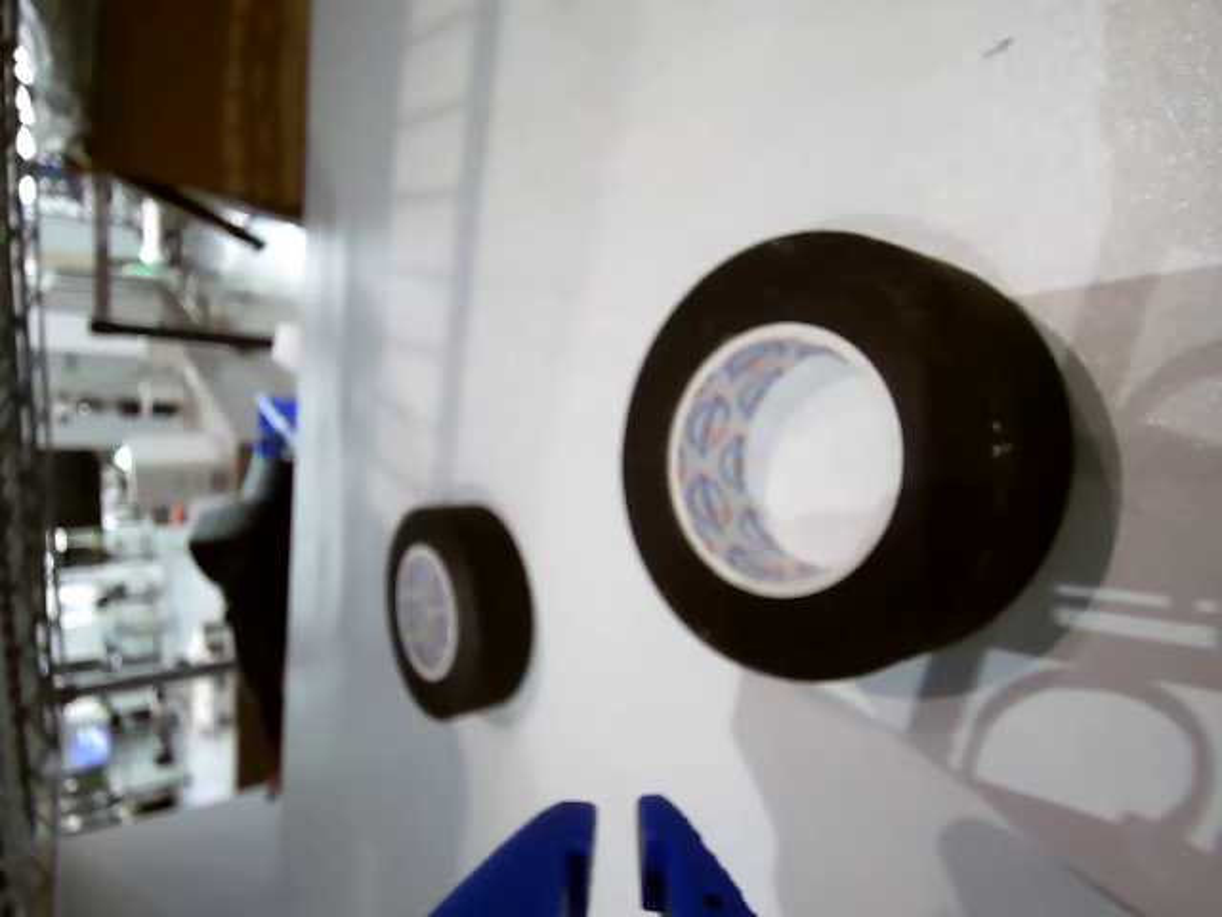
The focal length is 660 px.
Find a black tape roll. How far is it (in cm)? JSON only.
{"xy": [455, 574], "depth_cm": 18.6}
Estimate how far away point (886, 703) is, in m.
0.100
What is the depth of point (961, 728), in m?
0.091
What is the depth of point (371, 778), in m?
0.306
